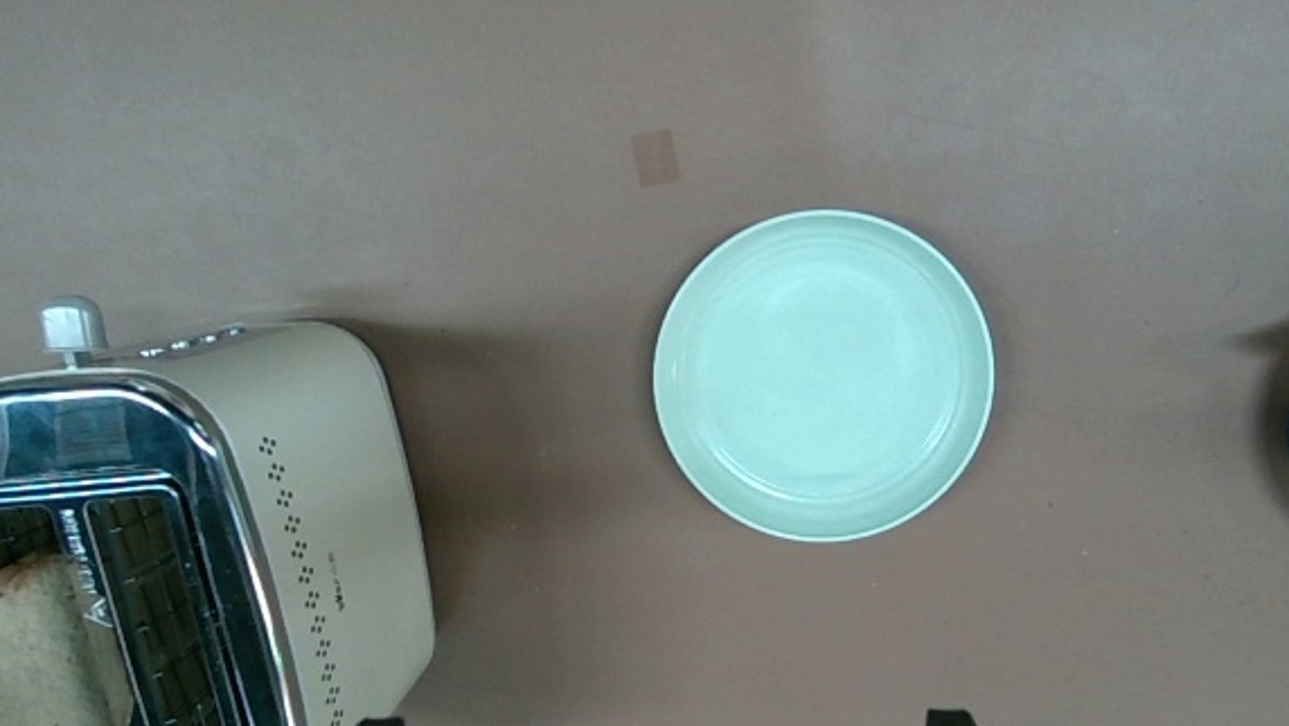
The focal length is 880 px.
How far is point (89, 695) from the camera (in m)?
0.403
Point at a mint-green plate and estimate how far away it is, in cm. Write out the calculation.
Location: (823, 375)
Endpoints: (654, 375), (992, 375)
Apparent size = 992 - 654 = 338 px
Actual size ≈ 19.9 cm
Distance = focal length · actual size / apparent size = 880 · 19.9 / 338 = 51.8 cm
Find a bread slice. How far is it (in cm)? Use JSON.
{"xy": [68, 702], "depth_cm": 39.8}
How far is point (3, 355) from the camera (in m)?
0.556
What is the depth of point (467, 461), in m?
0.560
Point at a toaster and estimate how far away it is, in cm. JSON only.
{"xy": [217, 476], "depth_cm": 37.6}
